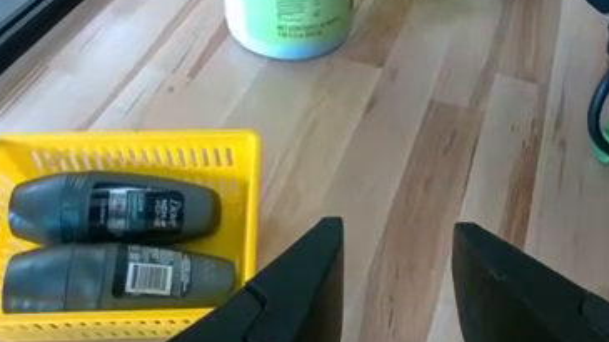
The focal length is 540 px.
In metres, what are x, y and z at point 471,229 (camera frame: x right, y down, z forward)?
(0.031, 0.011, 0.098)

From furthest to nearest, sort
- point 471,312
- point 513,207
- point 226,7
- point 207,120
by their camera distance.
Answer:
point 226,7 → point 207,120 → point 513,207 → point 471,312

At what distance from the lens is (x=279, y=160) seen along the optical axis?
0.381 m

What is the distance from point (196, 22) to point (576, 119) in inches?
12.78

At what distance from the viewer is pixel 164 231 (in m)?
0.321

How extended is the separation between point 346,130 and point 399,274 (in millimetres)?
119

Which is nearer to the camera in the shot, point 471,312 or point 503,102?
point 471,312

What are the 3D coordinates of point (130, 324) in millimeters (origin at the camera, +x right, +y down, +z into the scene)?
(-84, 75, 272)

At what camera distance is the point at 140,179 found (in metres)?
0.325

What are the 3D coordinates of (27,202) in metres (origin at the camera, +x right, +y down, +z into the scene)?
(-0.151, 0.017, 0.308)

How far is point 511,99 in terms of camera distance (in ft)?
1.361

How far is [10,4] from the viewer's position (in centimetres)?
193.9

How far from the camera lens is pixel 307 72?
0.435 m

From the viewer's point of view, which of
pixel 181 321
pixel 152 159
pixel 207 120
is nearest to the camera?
pixel 181 321

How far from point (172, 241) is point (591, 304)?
0.284 meters

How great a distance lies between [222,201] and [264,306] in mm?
279

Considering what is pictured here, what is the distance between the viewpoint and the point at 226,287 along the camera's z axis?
0.304m

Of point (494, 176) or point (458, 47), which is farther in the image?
point (458, 47)

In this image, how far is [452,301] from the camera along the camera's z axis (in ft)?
1.031

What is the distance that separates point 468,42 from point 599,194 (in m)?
0.174

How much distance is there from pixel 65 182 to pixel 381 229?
187 millimetres

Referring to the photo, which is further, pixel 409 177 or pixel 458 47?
pixel 458 47

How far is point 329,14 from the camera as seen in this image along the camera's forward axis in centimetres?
41.4
